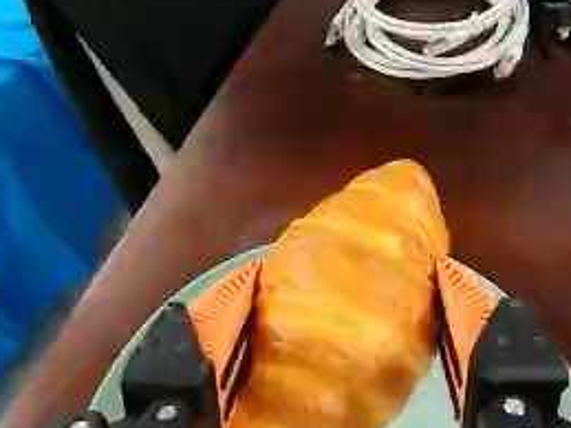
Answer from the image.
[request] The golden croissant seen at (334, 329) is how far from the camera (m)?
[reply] 0.155m
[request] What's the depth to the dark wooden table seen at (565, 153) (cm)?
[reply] 38.7cm
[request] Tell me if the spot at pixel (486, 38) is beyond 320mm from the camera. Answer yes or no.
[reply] yes
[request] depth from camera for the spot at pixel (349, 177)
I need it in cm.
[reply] 39.5cm
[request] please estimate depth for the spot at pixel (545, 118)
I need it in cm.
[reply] 41.5cm
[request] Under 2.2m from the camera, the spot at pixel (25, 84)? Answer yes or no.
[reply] yes
